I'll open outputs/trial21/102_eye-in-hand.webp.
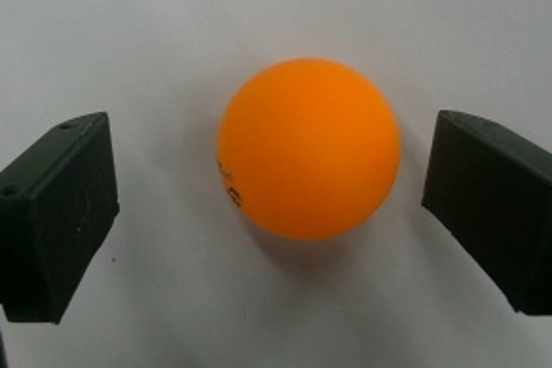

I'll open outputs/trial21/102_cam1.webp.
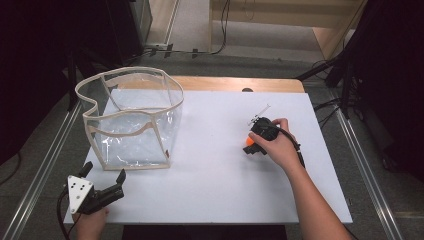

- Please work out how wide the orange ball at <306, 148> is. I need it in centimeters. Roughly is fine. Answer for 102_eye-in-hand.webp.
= 4
